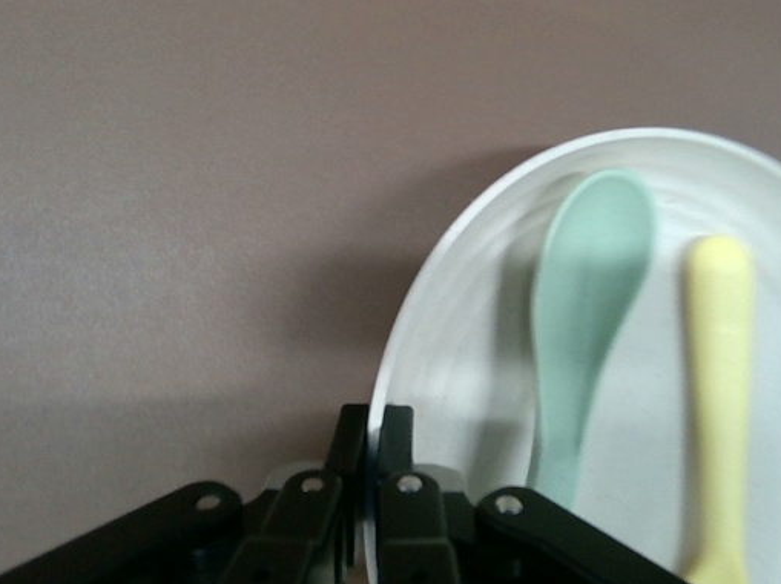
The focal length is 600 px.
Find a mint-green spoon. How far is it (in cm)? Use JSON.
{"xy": [594, 262], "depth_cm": 18.6}
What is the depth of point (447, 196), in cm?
20.6
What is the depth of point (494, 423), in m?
0.181
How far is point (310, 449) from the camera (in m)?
0.192
